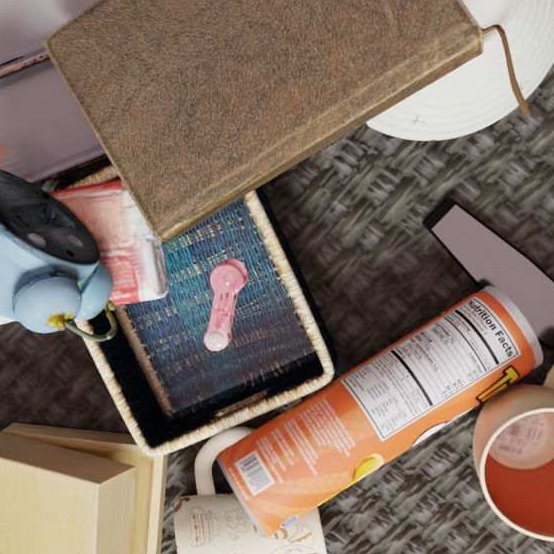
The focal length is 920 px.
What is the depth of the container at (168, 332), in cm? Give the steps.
Opposite edges: (103, 381), (303, 280)
True size parallel to the image plane ≈ 15.2 cm
Apparent size = √((303 − 103)² + (381 − 280)²) = 224 px
Depth = focal length × true size / apparent size = 920 × 15.2 / 224 = 62.4 cm
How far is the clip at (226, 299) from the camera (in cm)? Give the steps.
Opposite edges: (234, 258), (209, 350)
True size parallel to the image plane ≈ 5.9 cm
Apparent size = √((234 − 209)² + (350 − 258)²) = 95 px
Depth = focal length × true size / apparent size = 920 × 5.9 / 95 = 57.1 cm
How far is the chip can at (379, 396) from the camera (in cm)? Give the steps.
Opposite edges: (239, 497), (528, 317)
True size parallel to the image plane ≈ 22.1 cm
Apparent size = √((528 − 239)² + (497 − 317)²) = 340 px
Depth = focal length × true size / apparent size = 920 × 22.1 / 340 = 59.8 cm
